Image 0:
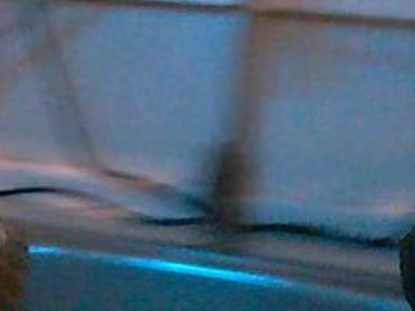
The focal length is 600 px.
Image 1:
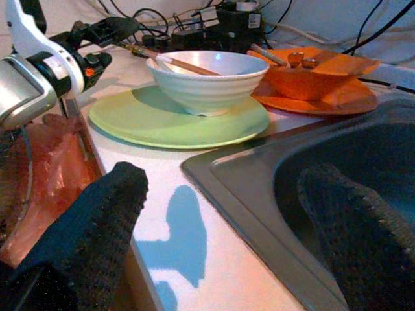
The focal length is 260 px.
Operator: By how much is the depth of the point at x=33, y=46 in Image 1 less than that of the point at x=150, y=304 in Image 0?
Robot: 18.8 cm
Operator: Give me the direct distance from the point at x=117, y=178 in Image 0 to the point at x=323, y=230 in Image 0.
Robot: 19.5 cm
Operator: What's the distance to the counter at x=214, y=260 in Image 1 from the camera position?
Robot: 17.3 cm
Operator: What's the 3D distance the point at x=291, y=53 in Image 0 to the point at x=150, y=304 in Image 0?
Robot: 24.1 cm
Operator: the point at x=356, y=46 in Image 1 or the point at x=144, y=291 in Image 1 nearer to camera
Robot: The point at x=144, y=291 in Image 1
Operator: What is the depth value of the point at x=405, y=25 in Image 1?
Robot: 45.4 cm
